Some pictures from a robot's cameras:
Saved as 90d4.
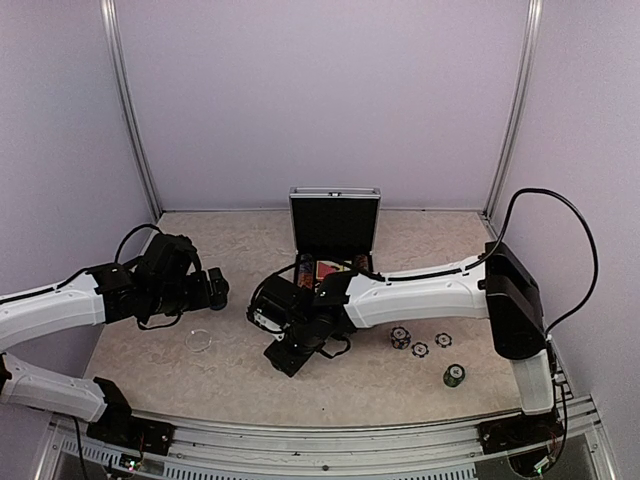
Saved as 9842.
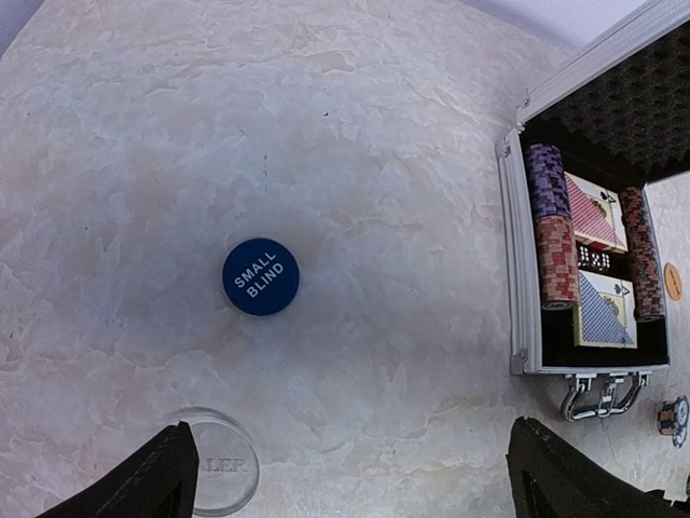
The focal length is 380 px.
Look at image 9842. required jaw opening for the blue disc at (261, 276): 48 millimetres
